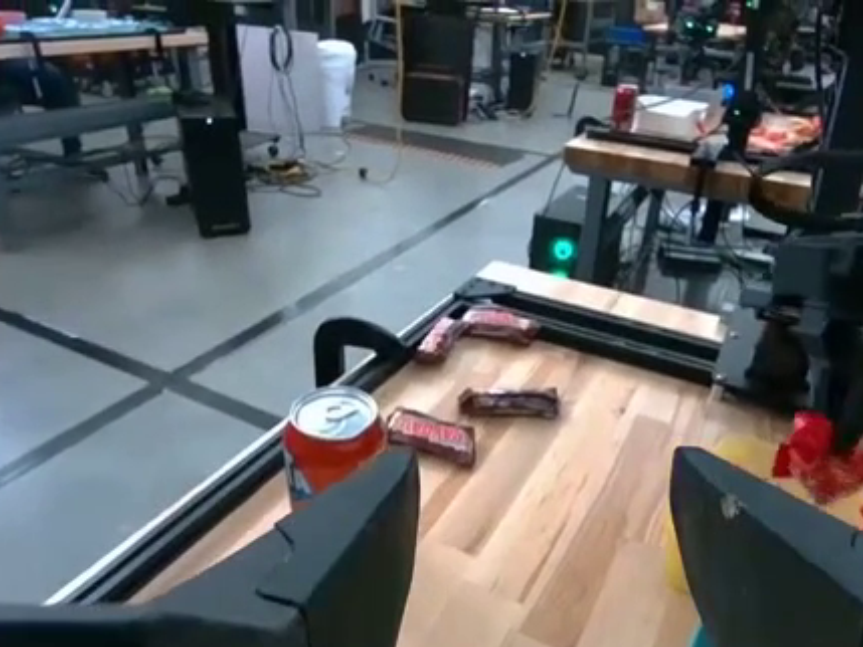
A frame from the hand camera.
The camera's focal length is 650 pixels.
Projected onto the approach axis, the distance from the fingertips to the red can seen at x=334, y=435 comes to 10.3 in.
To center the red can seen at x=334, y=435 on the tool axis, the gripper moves 4.2 in left and 4.7 in down.
